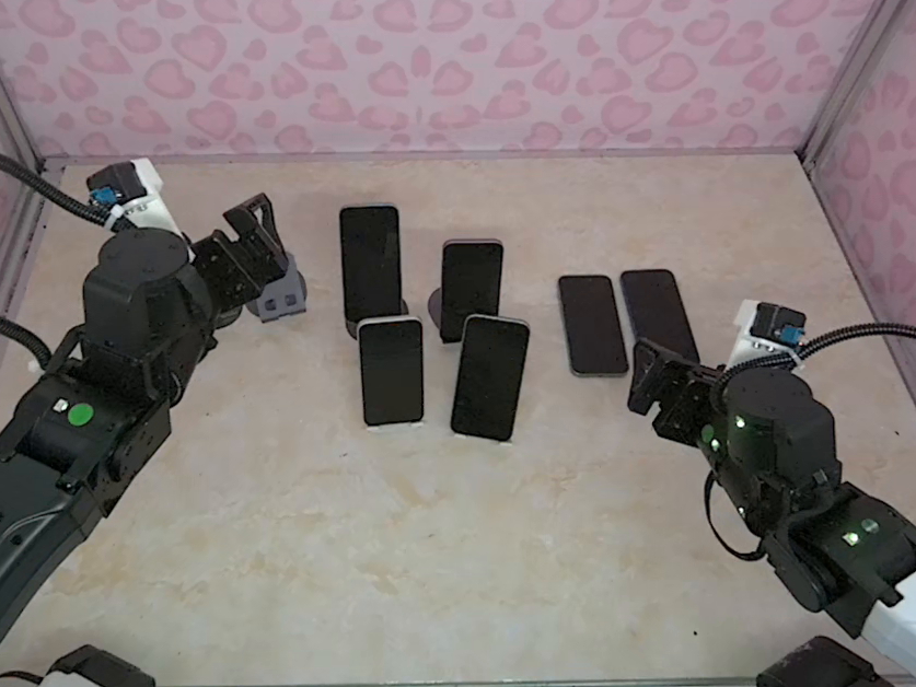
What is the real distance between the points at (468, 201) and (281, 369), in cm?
37.5
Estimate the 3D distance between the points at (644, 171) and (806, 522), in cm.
69.7
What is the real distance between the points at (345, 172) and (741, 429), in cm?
72.9
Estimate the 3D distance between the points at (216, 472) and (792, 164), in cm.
94.9
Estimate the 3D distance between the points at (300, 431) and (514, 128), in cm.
56.0
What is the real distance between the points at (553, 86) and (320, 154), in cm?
36.3
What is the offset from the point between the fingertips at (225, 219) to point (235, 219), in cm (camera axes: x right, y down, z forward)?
2.5, 0.1, -9.3
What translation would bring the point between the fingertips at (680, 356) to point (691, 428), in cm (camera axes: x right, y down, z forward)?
-2.4, 4.8, -9.2
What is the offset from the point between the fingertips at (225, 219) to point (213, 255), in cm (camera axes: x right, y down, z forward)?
1.0, 2.9, -10.4
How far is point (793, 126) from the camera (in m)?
1.241
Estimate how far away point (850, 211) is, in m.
1.199
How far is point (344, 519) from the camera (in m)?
0.886
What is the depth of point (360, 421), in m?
0.933
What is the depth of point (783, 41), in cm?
112.1
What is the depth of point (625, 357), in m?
1.009
